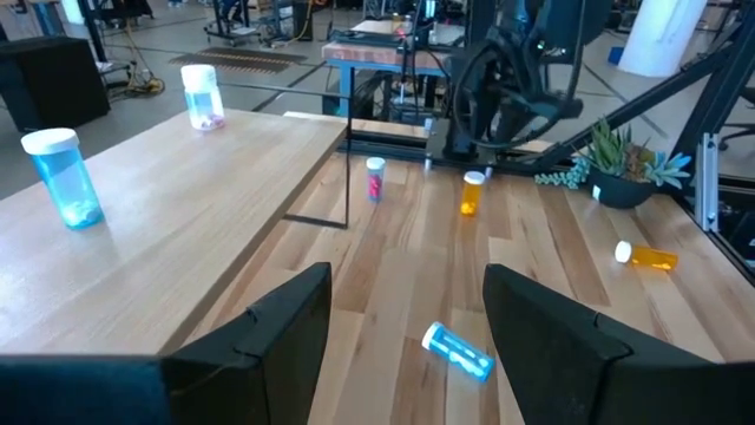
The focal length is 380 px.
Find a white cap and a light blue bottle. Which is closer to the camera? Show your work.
White cap: pixel (45, 142), depth ≈ 22.5 cm
Light blue bottle: pixel (441, 341), depth ≈ 35.1 cm
Comparison: 22.5 < 35.1
Closer to the camera: white cap
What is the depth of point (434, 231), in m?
0.530
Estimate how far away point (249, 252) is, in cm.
25.4
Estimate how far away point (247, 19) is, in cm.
516.9
